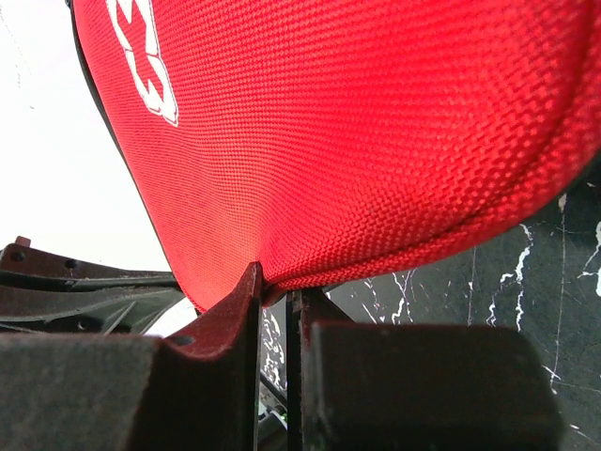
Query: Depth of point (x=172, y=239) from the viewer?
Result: 0.21 meters
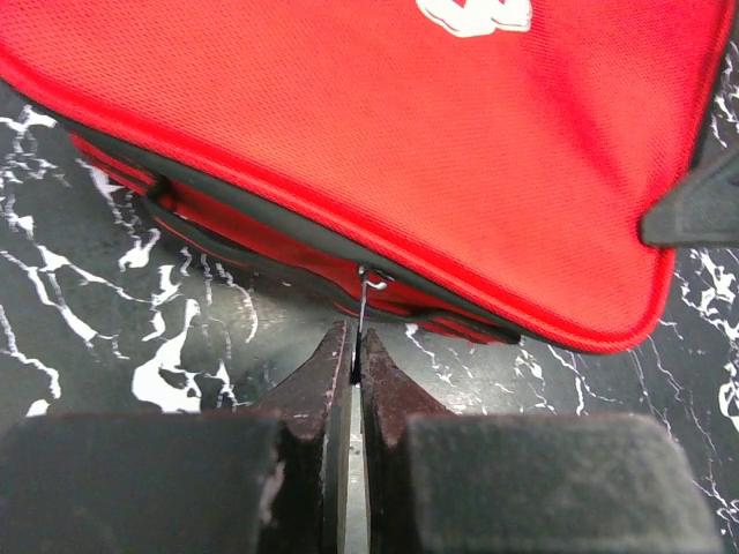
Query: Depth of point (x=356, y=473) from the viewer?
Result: 0.22 meters
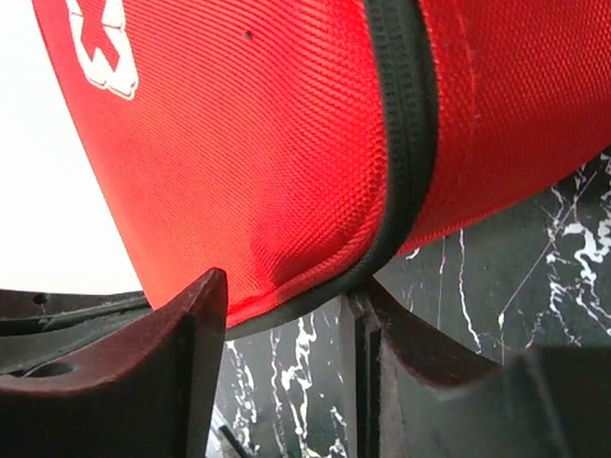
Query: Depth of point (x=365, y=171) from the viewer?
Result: 0.10 meters
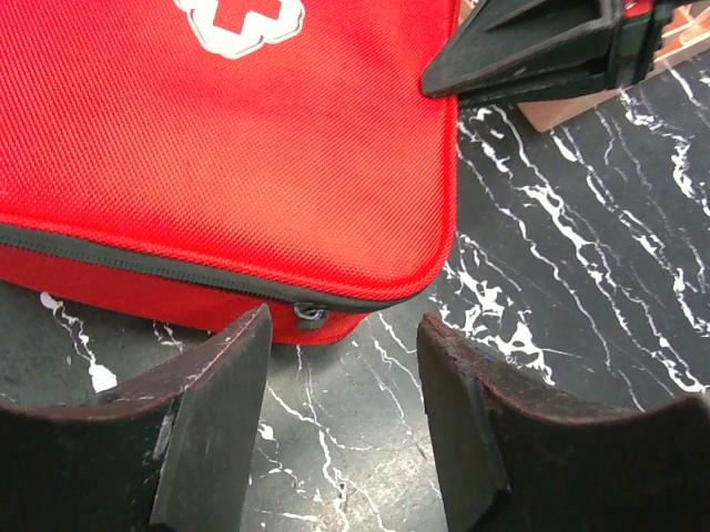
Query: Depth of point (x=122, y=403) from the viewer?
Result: 0.07 meters
